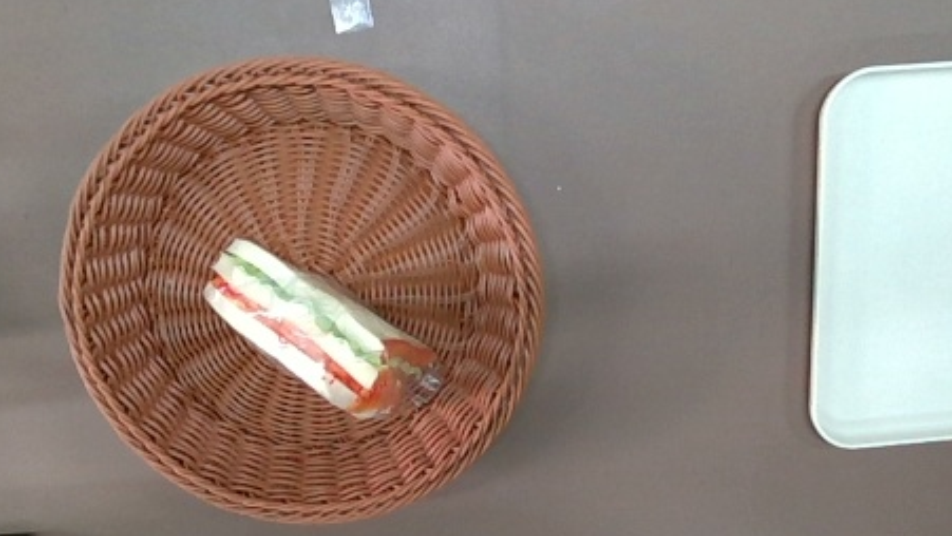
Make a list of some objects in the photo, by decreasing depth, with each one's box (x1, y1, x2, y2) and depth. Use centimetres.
1. brown wicker basket: [61, 59, 542, 523], 52.4 cm
2. wrapped sandwich: [205, 238, 441, 418], 46.9 cm

